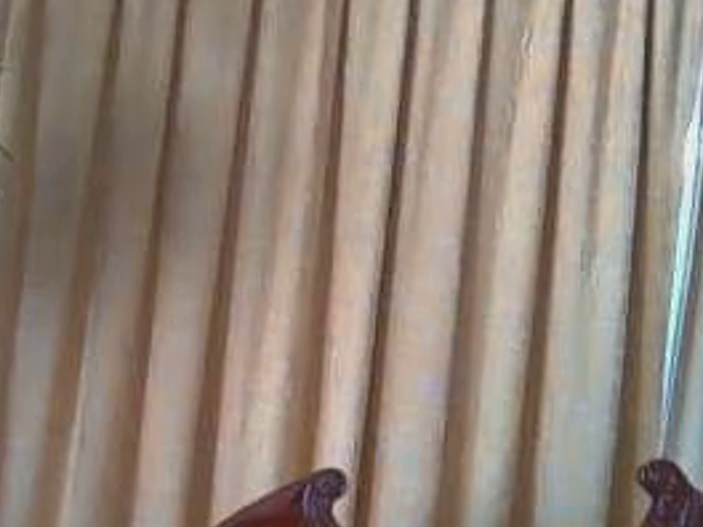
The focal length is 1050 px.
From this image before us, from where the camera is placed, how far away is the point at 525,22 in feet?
8.18

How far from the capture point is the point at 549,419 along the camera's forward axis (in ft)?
7.77

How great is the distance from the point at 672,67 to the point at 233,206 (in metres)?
1.02

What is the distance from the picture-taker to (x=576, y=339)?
7.791 ft

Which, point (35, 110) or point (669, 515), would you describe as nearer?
point (669, 515)

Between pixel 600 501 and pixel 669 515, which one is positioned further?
pixel 600 501

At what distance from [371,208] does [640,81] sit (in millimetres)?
650

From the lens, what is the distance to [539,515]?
2.35m

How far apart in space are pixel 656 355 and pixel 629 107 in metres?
0.55

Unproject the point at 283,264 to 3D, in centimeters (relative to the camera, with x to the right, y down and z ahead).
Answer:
(-15.9, 0.5, 240.8)

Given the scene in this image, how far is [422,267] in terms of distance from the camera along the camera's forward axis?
2402mm

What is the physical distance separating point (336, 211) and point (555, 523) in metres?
0.84

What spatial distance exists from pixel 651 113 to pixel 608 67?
0.14m

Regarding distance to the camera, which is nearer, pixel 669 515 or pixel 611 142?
pixel 669 515

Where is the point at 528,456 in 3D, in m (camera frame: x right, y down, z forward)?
(0.384, 0.430, 2.365)

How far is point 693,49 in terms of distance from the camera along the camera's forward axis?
97.61 inches

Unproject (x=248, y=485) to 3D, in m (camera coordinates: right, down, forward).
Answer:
(-0.232, 0.502, 2.326)

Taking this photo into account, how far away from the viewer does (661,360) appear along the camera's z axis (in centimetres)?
237.8

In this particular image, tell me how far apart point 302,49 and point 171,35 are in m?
0.31

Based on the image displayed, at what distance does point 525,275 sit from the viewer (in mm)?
2405

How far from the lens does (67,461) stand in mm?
2365
